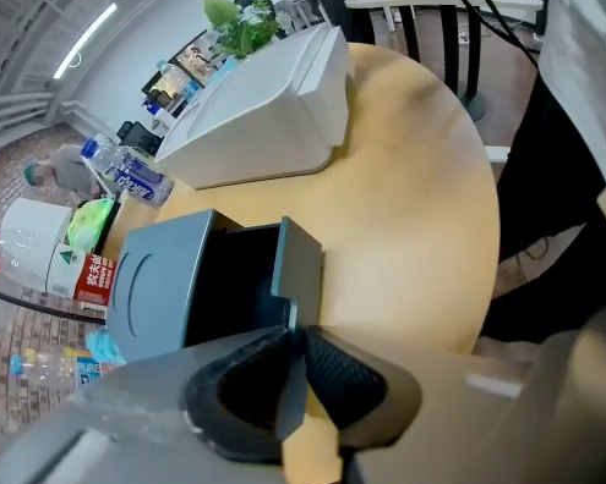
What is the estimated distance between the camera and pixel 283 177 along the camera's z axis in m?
0.19

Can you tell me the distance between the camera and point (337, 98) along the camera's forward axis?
0.14 metres

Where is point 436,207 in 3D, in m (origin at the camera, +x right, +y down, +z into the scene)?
(0.090, -0.022, 0.110)

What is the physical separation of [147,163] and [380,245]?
1.559ft

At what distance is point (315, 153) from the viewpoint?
0.15 m

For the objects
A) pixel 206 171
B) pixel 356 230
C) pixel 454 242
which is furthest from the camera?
pixel 206 171

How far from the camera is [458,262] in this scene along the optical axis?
0.10 meters

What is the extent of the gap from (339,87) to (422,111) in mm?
82

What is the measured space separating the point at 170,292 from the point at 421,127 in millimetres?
235

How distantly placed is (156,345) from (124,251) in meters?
0.18

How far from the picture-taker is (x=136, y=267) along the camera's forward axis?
14.8cm

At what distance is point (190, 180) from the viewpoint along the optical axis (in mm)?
244

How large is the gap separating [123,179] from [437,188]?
0.49 m

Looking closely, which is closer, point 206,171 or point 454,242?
point 454,242

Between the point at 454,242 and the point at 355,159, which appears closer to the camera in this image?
the point at 454,242

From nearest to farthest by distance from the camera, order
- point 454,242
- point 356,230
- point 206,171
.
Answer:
point 454,242 < point 356,230 < point 206,171

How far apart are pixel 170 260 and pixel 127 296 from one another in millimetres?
91

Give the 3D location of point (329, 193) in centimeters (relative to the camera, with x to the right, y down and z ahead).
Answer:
(2.3, -4.1, 15.4)

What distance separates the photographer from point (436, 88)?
13.5cm

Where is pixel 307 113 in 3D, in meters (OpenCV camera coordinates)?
(0.005, -0.095, 0.119)

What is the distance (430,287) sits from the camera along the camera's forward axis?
9.8 centimetres

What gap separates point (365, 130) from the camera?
0.16 meters

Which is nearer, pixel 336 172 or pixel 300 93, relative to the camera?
pixel 300 93
